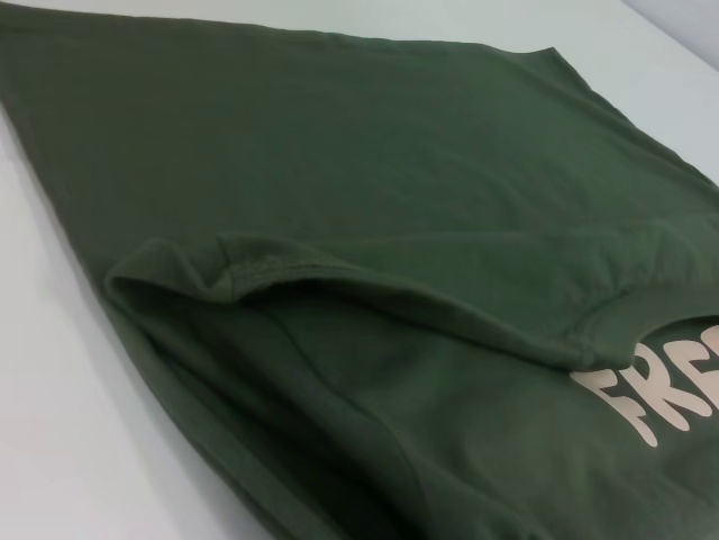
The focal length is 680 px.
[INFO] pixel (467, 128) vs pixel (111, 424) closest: Pixel (111, 424)
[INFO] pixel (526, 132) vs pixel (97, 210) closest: Pixel (97, 210)
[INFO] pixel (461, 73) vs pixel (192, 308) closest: Pixel (192, 308)
